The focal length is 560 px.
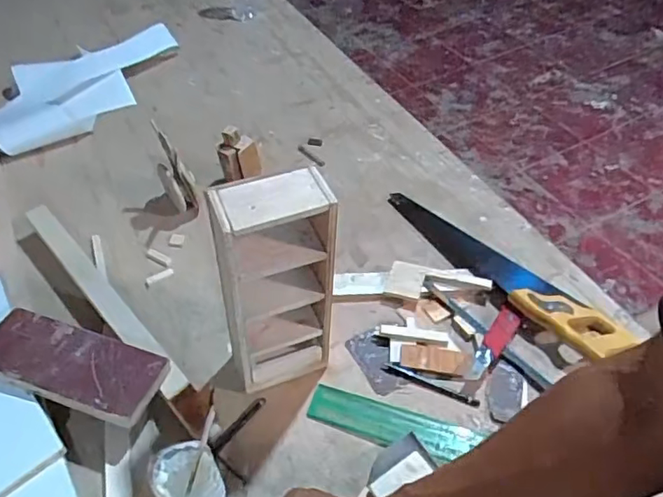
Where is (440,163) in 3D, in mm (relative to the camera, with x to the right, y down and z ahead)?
(198, -155, 1020)

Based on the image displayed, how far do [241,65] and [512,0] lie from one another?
6.148 feet

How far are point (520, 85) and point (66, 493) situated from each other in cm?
212.1

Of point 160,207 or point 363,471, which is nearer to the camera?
point 363,471

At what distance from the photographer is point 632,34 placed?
2.478m

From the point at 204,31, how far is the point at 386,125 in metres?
0.568

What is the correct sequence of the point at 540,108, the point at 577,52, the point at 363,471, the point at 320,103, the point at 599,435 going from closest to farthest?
the point at 599,435 < the point at 363,471 < the point at 320,103 < the point at 540,108 < the point at 577,52

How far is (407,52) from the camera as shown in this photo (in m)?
2.388

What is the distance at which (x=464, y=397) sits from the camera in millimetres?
701

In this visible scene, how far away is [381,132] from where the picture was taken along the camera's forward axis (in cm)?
107.8

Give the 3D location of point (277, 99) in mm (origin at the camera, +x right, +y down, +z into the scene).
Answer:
(-119, -328, 1218)

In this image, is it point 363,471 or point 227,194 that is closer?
point 227,194

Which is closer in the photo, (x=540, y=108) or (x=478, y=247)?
(x=478, y=247)

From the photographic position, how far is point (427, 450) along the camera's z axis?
640 mm

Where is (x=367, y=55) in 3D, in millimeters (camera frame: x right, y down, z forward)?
(160, -852, 2465)

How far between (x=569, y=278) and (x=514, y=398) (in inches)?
9.27

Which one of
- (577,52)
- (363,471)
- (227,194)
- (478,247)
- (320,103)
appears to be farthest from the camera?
(577,52)

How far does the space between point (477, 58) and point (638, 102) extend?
641 mm

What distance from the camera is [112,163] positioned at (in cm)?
101.5

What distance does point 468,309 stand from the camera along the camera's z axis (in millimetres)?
789

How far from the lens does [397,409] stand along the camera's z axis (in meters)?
0.683

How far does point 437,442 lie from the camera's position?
0.644 meters

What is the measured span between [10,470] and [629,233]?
5.596 ft
